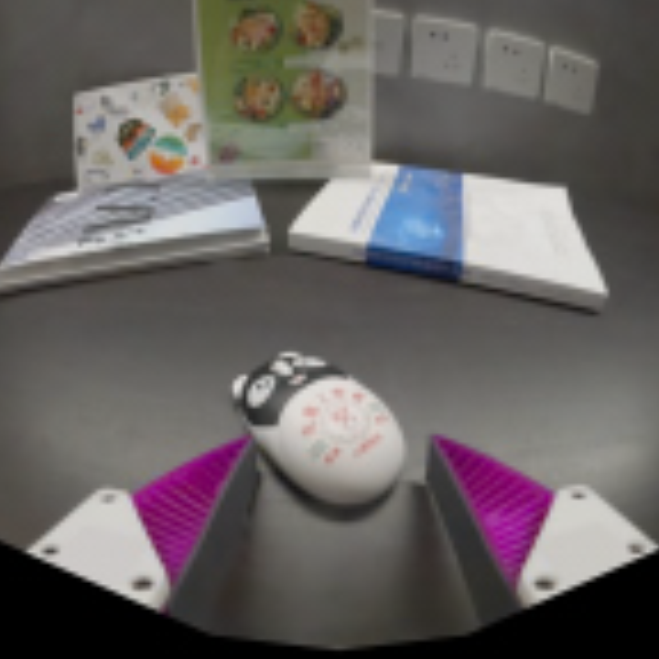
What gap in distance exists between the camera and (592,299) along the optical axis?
0.303 m

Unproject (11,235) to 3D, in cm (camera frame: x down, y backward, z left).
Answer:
(-11.0, -39.5, 42.9)

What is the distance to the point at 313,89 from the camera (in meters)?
0.401

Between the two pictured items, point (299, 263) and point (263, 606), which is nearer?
point (263, 606)

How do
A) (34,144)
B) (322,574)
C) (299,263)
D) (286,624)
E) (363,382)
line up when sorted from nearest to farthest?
(286,624) → (322,574) → (363,382) → (299,263) → (34,144)

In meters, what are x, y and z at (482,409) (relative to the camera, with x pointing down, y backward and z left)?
(0.051, -0.231, -0.093)

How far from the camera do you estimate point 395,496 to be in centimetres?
18.8

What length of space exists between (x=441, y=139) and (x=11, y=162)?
0.765 metres

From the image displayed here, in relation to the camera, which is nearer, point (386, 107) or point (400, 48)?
point (400, 48)

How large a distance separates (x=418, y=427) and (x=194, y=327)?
0.171 metres

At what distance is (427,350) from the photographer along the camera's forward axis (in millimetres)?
272

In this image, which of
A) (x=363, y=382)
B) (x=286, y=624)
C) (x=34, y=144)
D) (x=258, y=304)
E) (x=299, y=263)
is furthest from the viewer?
(x=34, y=144)

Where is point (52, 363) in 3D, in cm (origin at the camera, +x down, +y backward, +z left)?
(3.1, -24.1, 20.3)

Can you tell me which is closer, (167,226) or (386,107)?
(167,226)

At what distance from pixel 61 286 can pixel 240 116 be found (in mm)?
284

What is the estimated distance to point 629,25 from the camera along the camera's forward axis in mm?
328

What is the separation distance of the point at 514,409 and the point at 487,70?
1.486 ft

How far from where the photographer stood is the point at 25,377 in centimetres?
22.7

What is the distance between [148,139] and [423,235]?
0.399 meters

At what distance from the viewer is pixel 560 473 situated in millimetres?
191

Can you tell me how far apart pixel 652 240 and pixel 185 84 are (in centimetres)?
71.9

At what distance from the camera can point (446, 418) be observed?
0.226 meters

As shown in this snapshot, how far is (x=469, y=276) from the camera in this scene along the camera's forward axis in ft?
1.080
